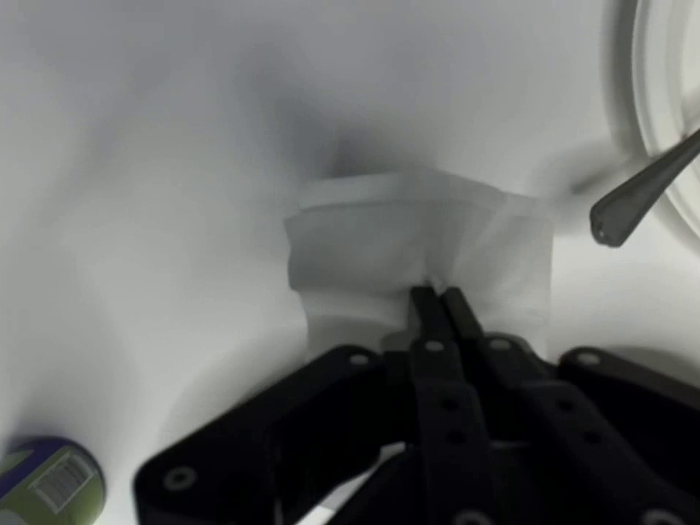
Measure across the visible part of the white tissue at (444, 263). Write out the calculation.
Physical size ≈ 8.4 cm
Opposite edges: (289, 263), (550, 263)
Size in pixels = 550 - 289 = 261 px
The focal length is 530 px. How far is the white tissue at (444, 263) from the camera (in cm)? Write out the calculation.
Depth = focal length * physical size / size in pixels = 530 * 8.4 / 261 = 17.1 cm
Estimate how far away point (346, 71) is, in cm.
23.5
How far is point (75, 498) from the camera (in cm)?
23.0
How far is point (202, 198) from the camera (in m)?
0.242
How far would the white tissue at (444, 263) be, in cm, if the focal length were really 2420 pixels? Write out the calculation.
Depth = focal length * physical size / size in pixels = 2420 * 8.4 / 261 = 77.9 cm
